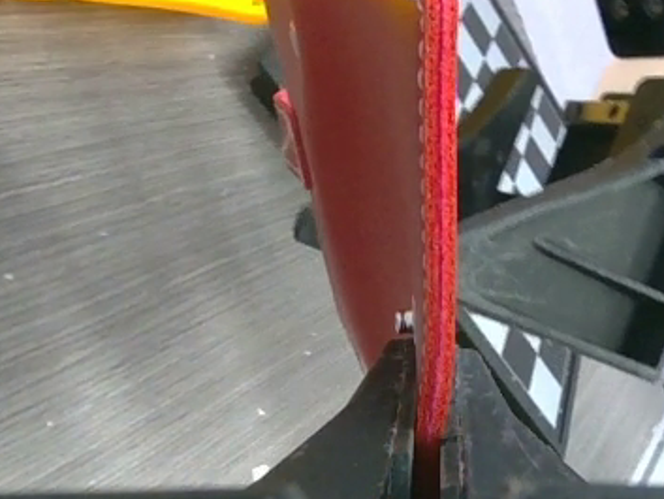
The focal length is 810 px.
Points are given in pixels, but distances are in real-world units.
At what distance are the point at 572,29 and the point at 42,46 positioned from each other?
55.0cm

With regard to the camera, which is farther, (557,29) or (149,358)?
(557,29)

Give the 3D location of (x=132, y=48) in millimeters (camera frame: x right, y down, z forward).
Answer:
(-87, -89, 376)

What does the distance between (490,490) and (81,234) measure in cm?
27.4

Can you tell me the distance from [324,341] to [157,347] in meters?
0.100

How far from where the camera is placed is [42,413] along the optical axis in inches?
11.50

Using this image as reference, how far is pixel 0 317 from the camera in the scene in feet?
0.960

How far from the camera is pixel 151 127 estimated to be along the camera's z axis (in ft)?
1.216

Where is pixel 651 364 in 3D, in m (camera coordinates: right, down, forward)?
(0.094, 0.034, 0.227)

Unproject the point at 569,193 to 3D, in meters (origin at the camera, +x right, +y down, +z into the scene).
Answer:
(0.067, -0.016, 0.222)

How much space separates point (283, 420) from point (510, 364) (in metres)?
0.188

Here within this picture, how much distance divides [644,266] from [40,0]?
260 mm

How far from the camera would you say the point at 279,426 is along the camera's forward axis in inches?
14.64

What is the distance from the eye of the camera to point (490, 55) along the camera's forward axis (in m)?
0.626

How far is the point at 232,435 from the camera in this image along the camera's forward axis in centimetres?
35.0

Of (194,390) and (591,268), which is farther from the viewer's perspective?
(194,390)

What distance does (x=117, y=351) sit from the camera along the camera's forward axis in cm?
32.2

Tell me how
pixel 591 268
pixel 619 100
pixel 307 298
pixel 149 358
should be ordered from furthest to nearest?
pixel 307 298, pixel 149 358, pixel 619 100, pixel 591 268

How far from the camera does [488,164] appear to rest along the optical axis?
318 mm

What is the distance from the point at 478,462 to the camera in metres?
0.086

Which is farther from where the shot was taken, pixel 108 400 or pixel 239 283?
pixel 239 283

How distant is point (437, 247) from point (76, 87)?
283 millimetres

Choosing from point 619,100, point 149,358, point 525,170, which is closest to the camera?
point 619,100
